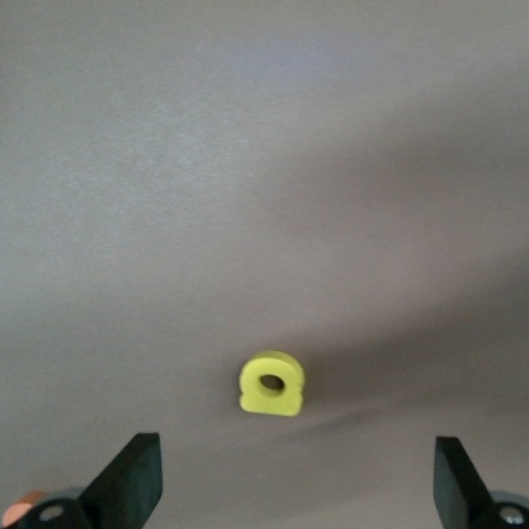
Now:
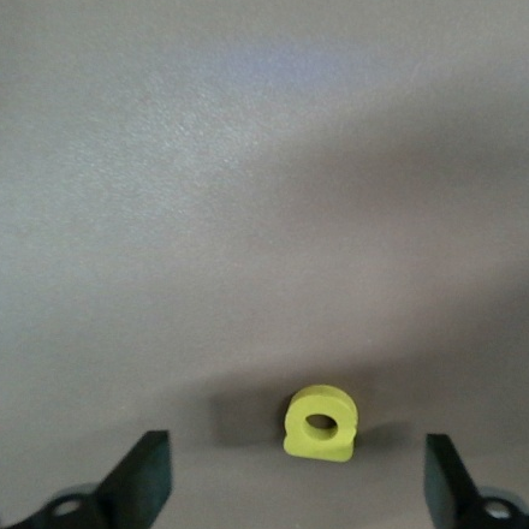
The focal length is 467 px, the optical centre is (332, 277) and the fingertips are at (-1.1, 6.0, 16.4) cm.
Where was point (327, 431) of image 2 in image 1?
[277, 390]
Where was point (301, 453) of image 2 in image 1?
[255, 409]
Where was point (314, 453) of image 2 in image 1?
[267, 409]
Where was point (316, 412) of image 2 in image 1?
[267, 373]
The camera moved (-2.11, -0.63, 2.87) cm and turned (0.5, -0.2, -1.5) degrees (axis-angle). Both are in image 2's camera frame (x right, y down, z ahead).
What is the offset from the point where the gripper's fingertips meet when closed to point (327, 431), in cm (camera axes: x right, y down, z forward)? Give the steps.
Same point in image 1: (277, 390)
Lens distortion: small
With the camera's turn undone = (277, 390) rotated by (-0.5, 0.2, 1.5) degrees = (276, 393)
Parallax in x = 276 - 327 = -51 px
Pixels from centre = 276 - 332 = -56 px
Depth = (focal length × move right - pixels from centre × move ahead) / parallax = (467 × (-2.11) - (-56) × 2.87) / (-51) = (-985.37 - (-160.72)) / (-51) = -824.65 / (-51) = 16.2 cm
Right of the camera = (x - centre x) × depth / focal length = (327 - 332) × 16.2 / 467 = -0.2 cm
Down from the camera = (y - centre y) × depth / focal length = (431 - 277) × 16.2 / 467 = 5.3 cm
Offset = (right, down, depth) - fingertips = (-0.2, 5.3, 16.2) - (-1.1, 6.0, 16.4) = (0.9, -0.7, -0.2) cm
If I closed now, would that point be between the fingertips? yes
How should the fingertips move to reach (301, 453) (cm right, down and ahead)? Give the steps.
Same point in image 1: (255, 409)
Lens distortion: small
With the camera's turn undone = (255, 409) rotated by (-0.5, 0.2, 1.5) degrees = (253, 411)
Parallax in x = 253 - 301 = -48 px
Pixels from centre = 253 - 332 = -79 px
Depth = (focal length × move right - pixels from centre × move ahead) / parallax = (467 × (-2.11) - (-79) × 2.87) / (-48) = (-985.37 - (-226.73)) / (-48) = -758.64 / (-48) = 15.8 cm
Right of the camera = (x - centre x) × depth / focal length = (301 - 332) × 15.8 / 467 = -1.0 cm
Down from the camera = (y - centre y) × depth / focal length = (453 - 277) × 15.8 / 467 = 6.0 cm
Offset = (right, down, depth) - fingertips = (-1.0, 6.0, 15.8) - (-1.1, 6.0, 16.4) = (0.1, 0.0, -0.6) cm
If I closed now, would that point be between the fingertips? yes
